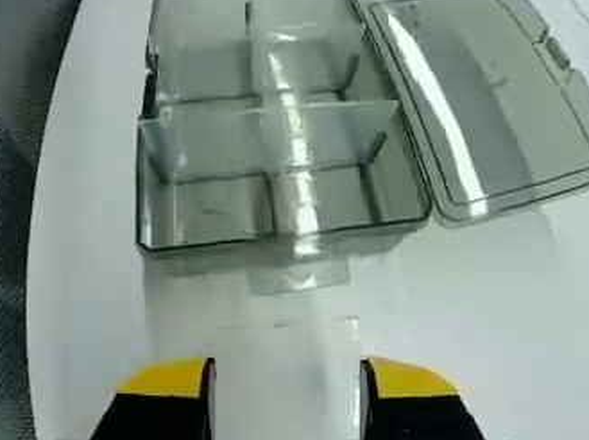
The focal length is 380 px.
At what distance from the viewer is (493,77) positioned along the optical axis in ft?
0.591

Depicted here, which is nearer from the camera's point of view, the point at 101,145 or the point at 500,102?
the point at 500,102

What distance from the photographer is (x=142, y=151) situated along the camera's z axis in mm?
144

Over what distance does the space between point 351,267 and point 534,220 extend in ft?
0.425

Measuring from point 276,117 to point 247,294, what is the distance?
8.2 centimetres

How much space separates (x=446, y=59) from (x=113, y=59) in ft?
0.702

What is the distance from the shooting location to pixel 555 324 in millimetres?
182

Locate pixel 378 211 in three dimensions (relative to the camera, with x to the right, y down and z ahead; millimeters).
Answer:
(44, -4, 194)

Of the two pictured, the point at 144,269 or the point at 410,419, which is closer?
the point at 410,419

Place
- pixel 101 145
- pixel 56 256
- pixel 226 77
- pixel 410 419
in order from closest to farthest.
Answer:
pixel 410 419
pixel 56 256
pixel 101 145
pixel 226 77

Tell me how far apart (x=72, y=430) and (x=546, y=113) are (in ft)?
0.954

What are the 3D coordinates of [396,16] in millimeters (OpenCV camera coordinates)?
(64, -123, 202)

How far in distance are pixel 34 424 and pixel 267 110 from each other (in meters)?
0.190

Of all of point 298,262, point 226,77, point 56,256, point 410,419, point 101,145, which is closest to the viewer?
point 410,419

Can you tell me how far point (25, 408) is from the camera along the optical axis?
0.150m

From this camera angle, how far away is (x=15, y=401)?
146mm

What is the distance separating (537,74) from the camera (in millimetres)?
174

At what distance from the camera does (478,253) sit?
0.638 feet

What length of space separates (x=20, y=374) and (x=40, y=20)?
0.263 m

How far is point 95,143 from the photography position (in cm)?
19.5

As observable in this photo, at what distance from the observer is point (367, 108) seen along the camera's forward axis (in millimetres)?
156

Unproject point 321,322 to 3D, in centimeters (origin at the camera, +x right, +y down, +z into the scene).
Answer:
(1.3, 4.8, 17.3)

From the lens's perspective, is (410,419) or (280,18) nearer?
(410,419)
